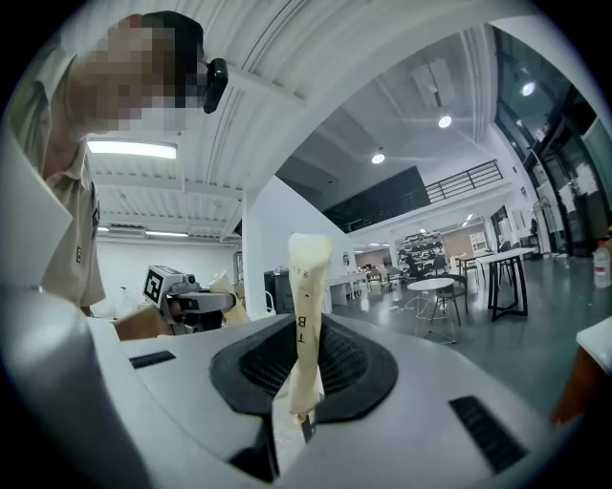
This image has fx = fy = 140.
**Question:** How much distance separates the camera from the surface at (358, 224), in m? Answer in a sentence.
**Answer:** That's 8.04 metres.

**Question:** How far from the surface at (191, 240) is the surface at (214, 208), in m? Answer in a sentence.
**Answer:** That's roughly 2.16 metres.

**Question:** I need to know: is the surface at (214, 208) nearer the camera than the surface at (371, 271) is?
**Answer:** Yes

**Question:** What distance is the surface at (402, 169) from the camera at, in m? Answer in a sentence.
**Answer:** It's roughly 5.61 metres from the lens.

